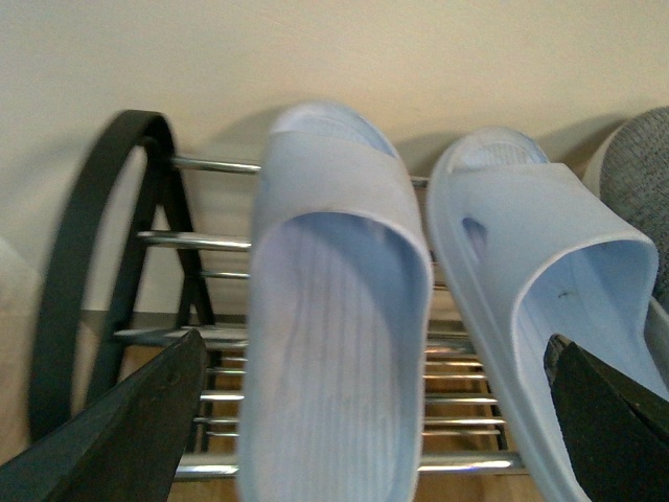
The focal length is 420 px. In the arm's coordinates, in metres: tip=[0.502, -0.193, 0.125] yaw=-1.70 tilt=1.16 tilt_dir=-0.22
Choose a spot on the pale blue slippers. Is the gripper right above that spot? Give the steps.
Pale blue slippers: at (335, 346)
Going straight down, the gripper lands at: (299, 439)
Offset right in the image ≈ 0.015 m
Offset up in the image ≈ 0.042 m
Image right, in the arm's axes = (cos(yaw), sin(yaw)) = (cos(-1.70), sin(-1.70)) = (-0.129, -0.992)
Image up, in the arm's axes = (-sin(yaw), cos(yaw)) = (0.992, -0.129)
Move = offset right × image right + offset up × image up = 0.015 × (-0.129, -0.992) + 0.042 × (0.992, -0.129) = (0.040, -0.020) m
Target = tip + move = (0.502, -0.193) + (0.040, -0.020) = (0.542, -0.213) m
Length of the move = √(0.040² + (-0.020)²) = 0.045 m
Lined up (within 0.02 m)? 0.045 ≥ 0.02, so no
